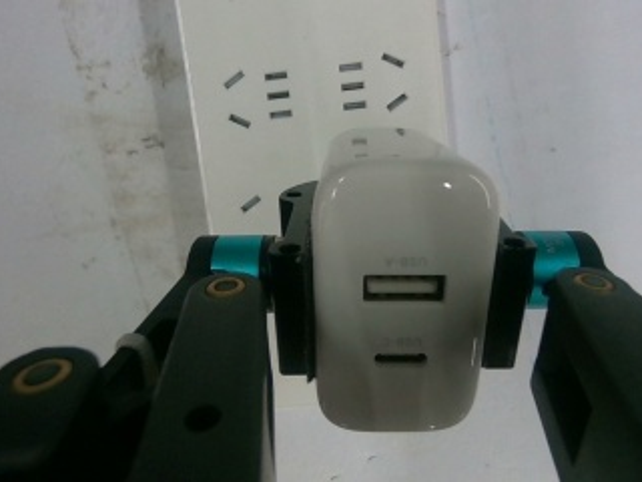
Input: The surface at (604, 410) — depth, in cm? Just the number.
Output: 5.5
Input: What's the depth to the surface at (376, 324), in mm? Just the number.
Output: 84
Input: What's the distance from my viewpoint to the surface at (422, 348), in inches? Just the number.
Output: 3.4
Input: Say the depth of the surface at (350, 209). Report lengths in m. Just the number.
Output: 0.078
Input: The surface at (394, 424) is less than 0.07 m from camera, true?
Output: nope
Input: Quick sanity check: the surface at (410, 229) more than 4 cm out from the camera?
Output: yep
